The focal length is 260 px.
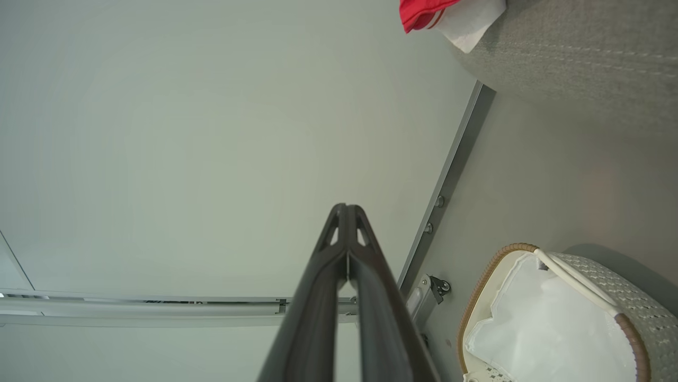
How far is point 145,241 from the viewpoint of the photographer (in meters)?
0.696

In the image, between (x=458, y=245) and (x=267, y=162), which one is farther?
(x=458, y=245)

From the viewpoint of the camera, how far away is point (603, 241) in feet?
1.283

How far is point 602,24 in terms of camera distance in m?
0.135

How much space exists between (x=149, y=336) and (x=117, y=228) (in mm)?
300

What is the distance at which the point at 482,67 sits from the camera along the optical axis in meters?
0.274

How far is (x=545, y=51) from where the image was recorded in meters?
0.180

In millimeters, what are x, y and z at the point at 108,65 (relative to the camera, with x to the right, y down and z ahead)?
(-448, -244, 482)

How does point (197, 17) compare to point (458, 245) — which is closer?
point (197, 17)

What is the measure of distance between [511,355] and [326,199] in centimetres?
50.8

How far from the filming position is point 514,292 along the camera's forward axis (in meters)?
0.441

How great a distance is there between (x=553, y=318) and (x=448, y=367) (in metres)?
0.440

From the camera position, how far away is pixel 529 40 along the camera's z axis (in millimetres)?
189

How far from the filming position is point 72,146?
21.36 inches

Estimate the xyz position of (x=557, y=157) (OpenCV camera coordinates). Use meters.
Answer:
(0.409, -0.063, 0.477)

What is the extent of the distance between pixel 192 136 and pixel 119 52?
0.195m

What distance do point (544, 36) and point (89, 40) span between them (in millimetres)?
695

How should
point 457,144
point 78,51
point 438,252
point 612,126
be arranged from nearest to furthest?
point 612,126
point 78,51
point 457,144
point 438,252

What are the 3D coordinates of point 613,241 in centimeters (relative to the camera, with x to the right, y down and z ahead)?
(41.7, 7.6, 37.7)

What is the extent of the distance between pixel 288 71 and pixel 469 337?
0.636 metres

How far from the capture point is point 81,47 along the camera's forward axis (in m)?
0.460

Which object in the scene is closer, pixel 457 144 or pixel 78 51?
pixel 78 51

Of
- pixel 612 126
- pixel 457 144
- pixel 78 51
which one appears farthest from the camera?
pixel 457 144
